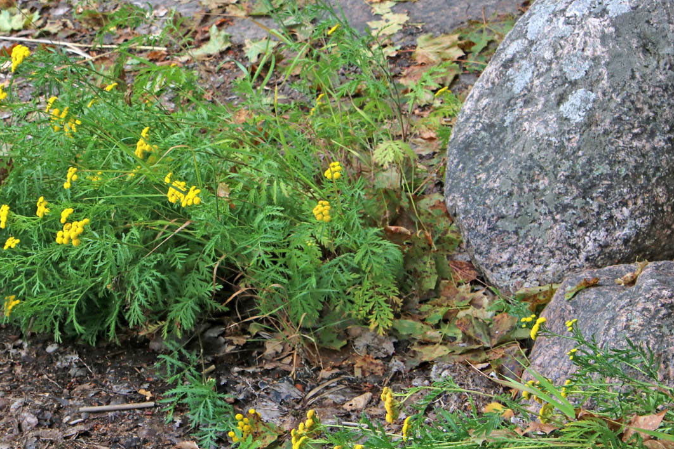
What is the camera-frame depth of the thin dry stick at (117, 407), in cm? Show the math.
Edges: (79, 410), (156, 404)
Physical size parallel to the image plane ≈ 31.5 cm
Size in the image = √((156 − 79)² + (410 − 404)²) = 77 px
Focal length ≈ 770 px
Distance from the camera = focal length × physical size / size in the image = 770 × 31.5 / 77 = 315.0 cm
